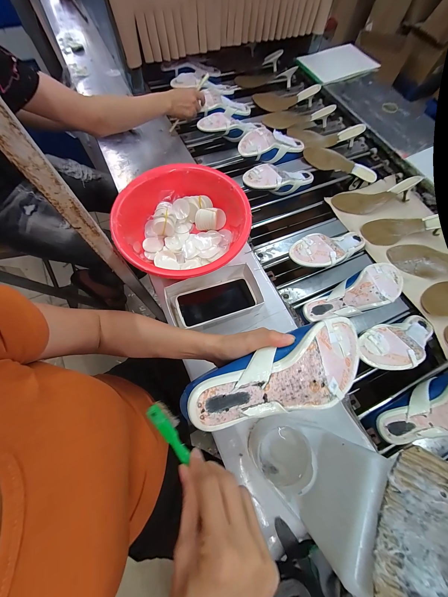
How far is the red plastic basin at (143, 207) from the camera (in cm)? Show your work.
Opposite edges: (110, 221), (251, 221)
True size: about 32.5 cm
Apparent size = 251 - 110 = 141 px
Focal length: about 210 px
Depth = focal length * true size / apparent size = 210 * 32.5 / 141 = 48.4 cm
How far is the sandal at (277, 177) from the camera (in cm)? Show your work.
Opposite edges: (243, 174), (310, 185)
True size: about 20.2 cm
Apparent size = sqrt((310 - 243)^2 + (185 - 174)^2) = 68 px
Depth = focal length * true size / apparent size = 210 * 20.2 / 68 = 62.4 cm
